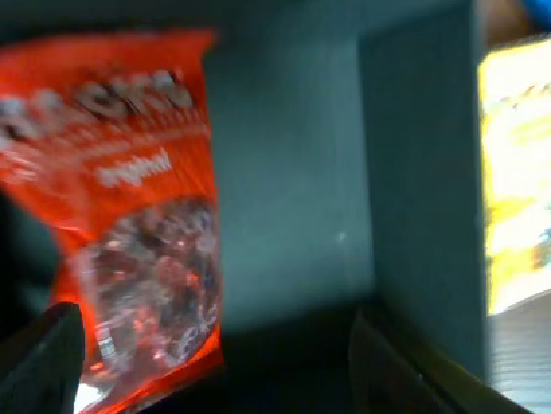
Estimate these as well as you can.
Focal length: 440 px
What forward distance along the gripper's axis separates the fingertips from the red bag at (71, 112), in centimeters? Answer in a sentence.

I'd say 7 cm.

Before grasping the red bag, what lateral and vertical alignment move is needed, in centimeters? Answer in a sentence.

Move 5 cm to the left and 2 cm up to align with the red bag.

